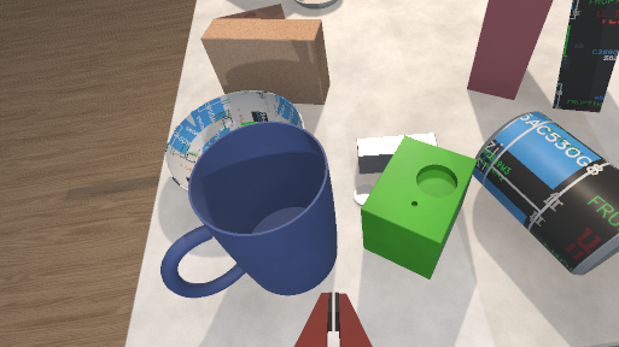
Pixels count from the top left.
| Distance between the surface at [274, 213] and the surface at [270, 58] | 16.2 centimetres |
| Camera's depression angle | 53 degrees |
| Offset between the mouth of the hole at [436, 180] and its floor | 0.7 centimetres |
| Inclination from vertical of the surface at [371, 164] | 0 degrees |
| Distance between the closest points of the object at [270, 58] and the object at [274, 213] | 13.5 centimetres |
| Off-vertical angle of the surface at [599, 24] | 0 degrees |
